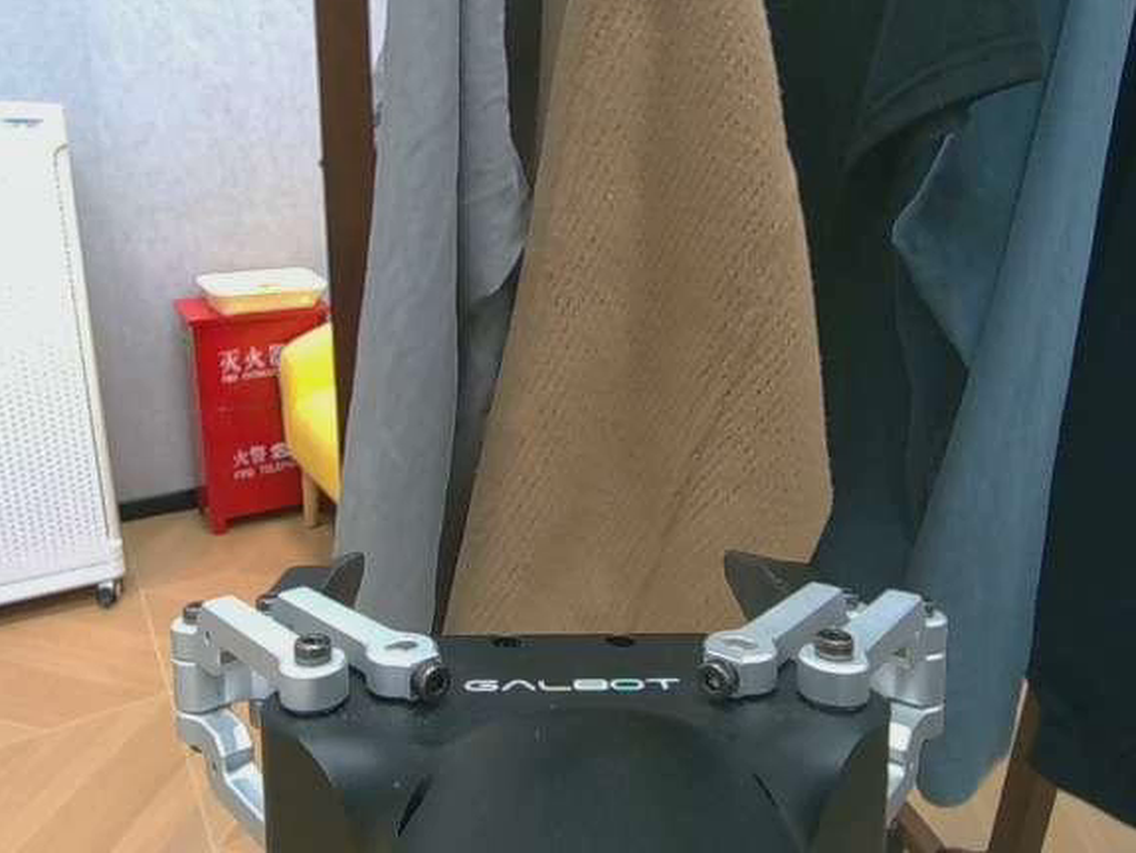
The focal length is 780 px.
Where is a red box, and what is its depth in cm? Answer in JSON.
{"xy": [250, 475], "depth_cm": 199.2}
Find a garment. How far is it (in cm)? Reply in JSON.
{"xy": [452, 194], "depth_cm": 29.9}
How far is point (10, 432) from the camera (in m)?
1.499
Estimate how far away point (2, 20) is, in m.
1.664
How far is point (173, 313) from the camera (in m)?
1.997
